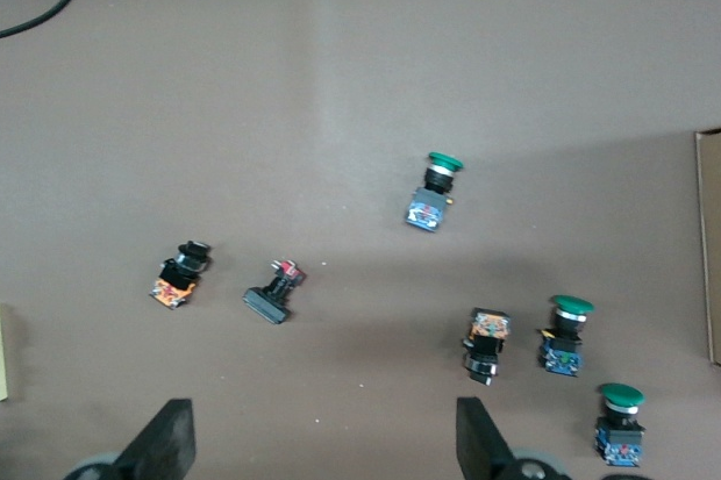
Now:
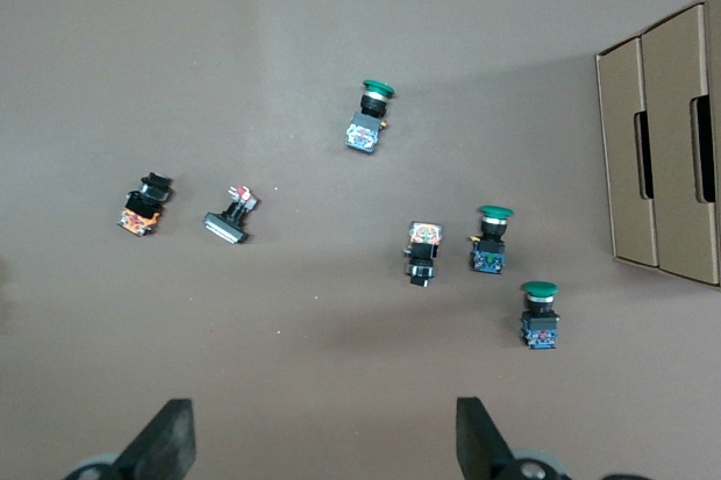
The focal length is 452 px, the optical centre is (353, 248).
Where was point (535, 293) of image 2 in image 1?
[616, 401]
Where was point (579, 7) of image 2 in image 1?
[678, 79]
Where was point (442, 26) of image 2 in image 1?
[519, 94]
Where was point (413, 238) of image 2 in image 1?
[476, 330]
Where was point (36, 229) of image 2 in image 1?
[63, 292]
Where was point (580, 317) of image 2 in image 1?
[668, 429]
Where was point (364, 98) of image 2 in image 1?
[429, 172]
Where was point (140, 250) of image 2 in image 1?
[171, 323]
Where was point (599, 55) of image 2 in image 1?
[701, 133]
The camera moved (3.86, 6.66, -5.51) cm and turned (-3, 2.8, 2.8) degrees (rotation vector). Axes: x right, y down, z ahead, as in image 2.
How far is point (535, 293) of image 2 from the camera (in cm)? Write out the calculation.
Same point in image 1: (616, 401)
Lens distortion: small
With the camera's turn undone = (616, 401) rotated by (3, -2.8, -2.8) degrees = (590, 360)
Shift in y = 360 - 293 = 67 px
Pixels from centre = 360 - 248 = 112 px
Depth = (focal length * move down - pixels from centre * move ahead) / shift = (452 * 6.66 - 112 * (-5.51)) / 67 = (3010.32 - (-617.12)) / 67 = 3627.44 / 67 = 54.1 cm
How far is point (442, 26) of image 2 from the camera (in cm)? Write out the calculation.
Same point in image 1: (519, 94)
Lens distortion: small
With the camera's turn undone = (519, 94) rotated by (3, -2.8, -2.8) degrees = (489, 62)
Shift in x = 489 - 442 = 47 px
Pixels from centre = 489 - 353 = 136 px
Depth = (focal length * move right - pixels from centre * move ahead) / shift = (452 * 3.86 - 136 * (-5.51)) / 47 = (1744.72 - (-749.36)) / 47 = 2494.08 / 47 = 53.1 cm
